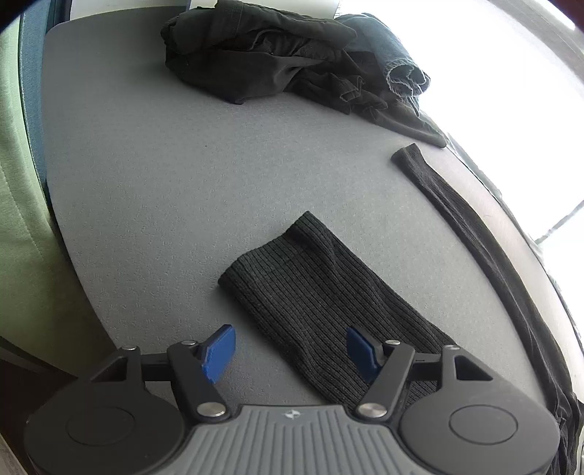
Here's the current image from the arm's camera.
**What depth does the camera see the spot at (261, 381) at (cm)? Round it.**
17

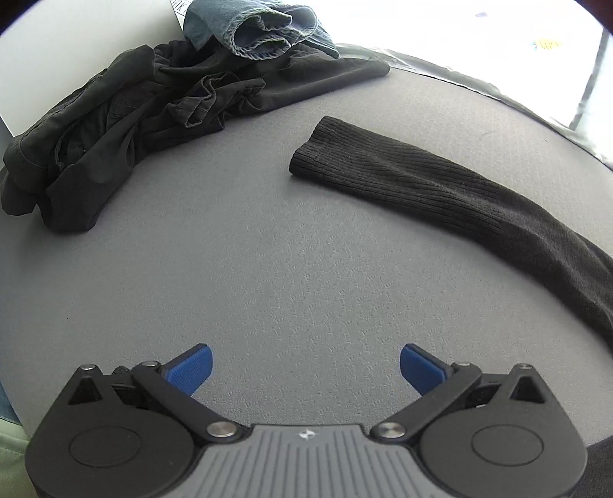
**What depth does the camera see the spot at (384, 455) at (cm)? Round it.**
5

